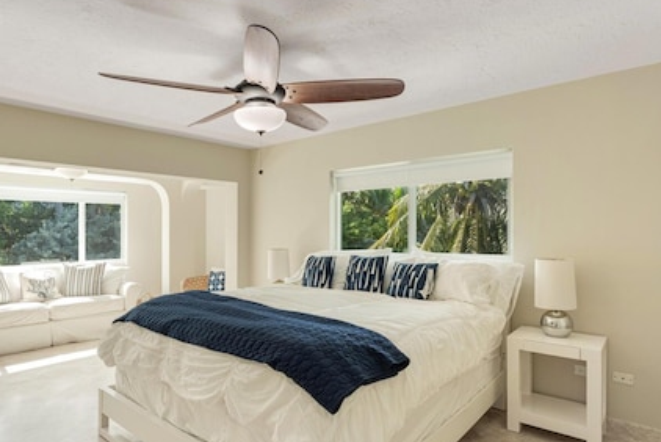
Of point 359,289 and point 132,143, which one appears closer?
point 359,289

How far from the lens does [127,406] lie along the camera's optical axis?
2.42 metres

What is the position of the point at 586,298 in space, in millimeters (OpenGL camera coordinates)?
(1789, -548, -2899)

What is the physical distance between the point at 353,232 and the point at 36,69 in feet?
9.74

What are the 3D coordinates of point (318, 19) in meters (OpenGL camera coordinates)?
(-0.06, 1.02, -2.15)

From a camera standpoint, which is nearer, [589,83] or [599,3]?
[599,3]

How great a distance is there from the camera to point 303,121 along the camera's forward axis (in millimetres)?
2724

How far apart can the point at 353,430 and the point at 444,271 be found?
74.2 inches

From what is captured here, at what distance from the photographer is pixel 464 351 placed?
233 cm

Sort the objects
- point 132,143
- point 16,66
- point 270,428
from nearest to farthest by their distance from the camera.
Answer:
point 270,428 < point 16,66 < point 132,143

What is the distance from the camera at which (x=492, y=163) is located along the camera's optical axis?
347 centimetres

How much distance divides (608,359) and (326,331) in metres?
2.16

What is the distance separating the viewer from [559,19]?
219 centimetres

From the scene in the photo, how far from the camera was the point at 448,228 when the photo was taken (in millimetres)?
3771

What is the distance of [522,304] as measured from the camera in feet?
10.4

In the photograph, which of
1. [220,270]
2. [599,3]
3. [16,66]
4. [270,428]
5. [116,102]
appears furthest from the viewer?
[220,270]

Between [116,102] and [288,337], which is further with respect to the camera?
[116,102]

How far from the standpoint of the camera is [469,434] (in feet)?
8.84

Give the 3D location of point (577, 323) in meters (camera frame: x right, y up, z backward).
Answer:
(1.74, -0.73, -2.92)

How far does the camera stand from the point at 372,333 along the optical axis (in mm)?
1954

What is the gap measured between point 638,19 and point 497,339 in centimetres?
199

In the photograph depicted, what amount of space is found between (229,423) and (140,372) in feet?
2.69

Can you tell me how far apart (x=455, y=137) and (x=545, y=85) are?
0.76 m
